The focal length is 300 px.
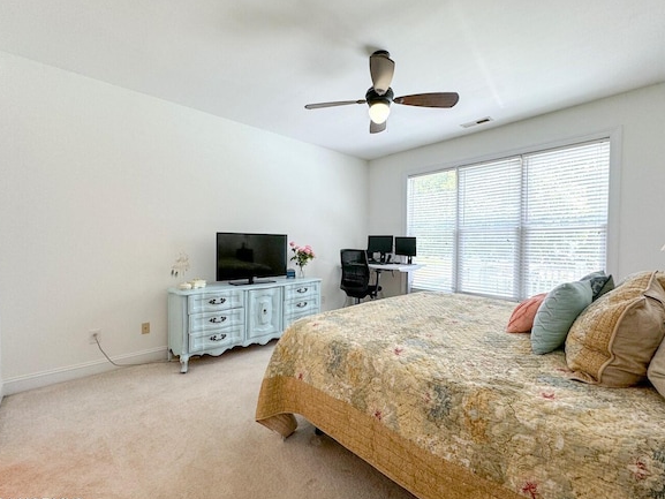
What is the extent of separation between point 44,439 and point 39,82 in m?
2.65

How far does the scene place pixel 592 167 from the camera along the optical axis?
3150 mm

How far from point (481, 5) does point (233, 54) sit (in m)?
1.74

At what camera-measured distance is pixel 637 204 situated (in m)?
2.86

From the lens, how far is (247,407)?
219 centimetres

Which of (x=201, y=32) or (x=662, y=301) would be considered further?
(x=201, y=32)

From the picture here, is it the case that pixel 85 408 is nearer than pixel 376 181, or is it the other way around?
pixel 85 408

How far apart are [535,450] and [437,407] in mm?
311

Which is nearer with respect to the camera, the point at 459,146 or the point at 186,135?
the point at 186,135

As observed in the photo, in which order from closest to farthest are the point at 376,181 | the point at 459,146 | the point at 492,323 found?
1. the point at 492,323
2. the point at 459,146
3. the point at 376,181

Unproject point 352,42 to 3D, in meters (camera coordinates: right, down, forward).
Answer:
(0.14, -1.48, 2.18)

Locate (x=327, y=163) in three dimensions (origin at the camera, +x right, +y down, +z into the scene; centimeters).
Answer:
(-7, -133, 467)

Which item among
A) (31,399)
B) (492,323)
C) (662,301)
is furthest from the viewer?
(31,399)

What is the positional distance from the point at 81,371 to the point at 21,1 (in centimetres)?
269

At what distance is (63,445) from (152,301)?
1432mm

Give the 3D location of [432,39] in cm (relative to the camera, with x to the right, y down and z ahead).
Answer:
(72, -149, 217)

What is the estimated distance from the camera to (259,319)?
10.9ft

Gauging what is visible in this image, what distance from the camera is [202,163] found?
3344 mm

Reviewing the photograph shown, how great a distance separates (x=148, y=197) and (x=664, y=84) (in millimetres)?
4881

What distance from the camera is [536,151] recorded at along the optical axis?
3485mm

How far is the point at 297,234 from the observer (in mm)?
4266

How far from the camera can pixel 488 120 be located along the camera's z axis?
355 cm

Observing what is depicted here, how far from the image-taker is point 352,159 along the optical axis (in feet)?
16.6
